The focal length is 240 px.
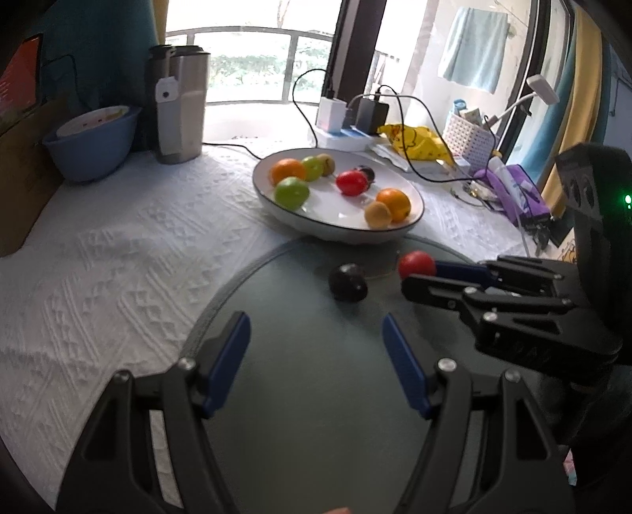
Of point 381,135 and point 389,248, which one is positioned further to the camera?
point 381,135

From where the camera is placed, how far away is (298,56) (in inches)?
54.13

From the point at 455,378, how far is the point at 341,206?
19.9cm

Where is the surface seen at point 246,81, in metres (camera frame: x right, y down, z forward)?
(-0.500, -1.281, 1.399)

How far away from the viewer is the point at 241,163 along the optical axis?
0.293 metres

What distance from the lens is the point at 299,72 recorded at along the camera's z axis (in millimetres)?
1471

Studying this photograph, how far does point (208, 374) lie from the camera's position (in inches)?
2.73

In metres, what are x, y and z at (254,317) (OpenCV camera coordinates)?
(-0.037, 0.039, 0.145)

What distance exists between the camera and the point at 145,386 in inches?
2.50

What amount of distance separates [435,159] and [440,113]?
2.128m

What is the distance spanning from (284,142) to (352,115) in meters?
0.146

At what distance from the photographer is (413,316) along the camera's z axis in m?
0.164

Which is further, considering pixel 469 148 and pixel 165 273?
pixel 469 148

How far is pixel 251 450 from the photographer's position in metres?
0.088

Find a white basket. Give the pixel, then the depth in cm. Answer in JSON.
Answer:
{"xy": [470, 137], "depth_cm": 36.7}

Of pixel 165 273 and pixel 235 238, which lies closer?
pixel 165 273

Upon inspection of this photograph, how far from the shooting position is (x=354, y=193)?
9.73 inches

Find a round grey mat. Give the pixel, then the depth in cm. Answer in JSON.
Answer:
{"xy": [316, 395], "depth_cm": 11.6}

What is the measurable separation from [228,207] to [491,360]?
27.1cm
